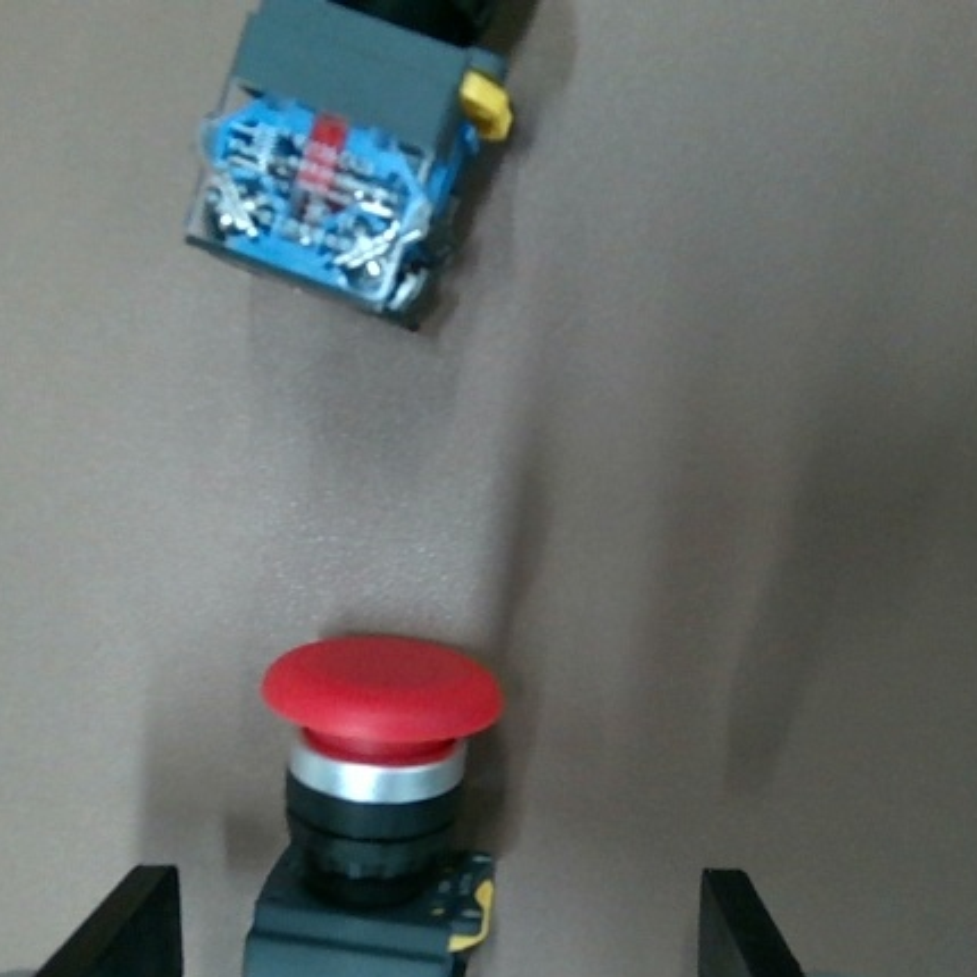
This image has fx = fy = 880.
Q1. Which direction, up or down in its own view, must the hand go to point right at the red button at (371, 698)?
A1. up

Q2. What's the distance to the red button at (371, 698) from the camera position? Measure in m. Just the number.
A2. 0.132

Q3. L/R offset to the red button at (371, 698) from the tips? Measure in m. Just the number. Use signs: + is right.
A3. -0.008

